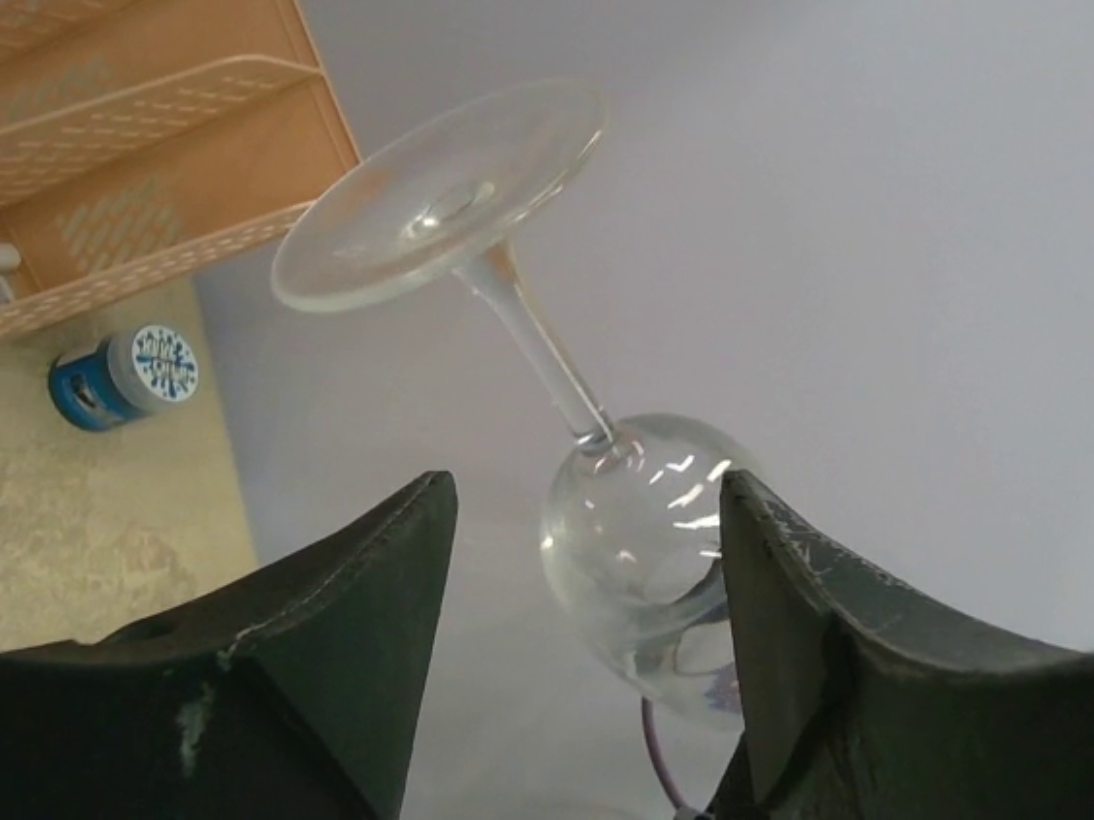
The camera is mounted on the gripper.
- Do you know how wide the small blue-lidded tin is, in mm? Tell me briefly.
- About 60 mm.
- Tell me the distance from the camera to the small blue-lidded tin. (in mm) Answer in a sentence.
- It's about 515 mm away.
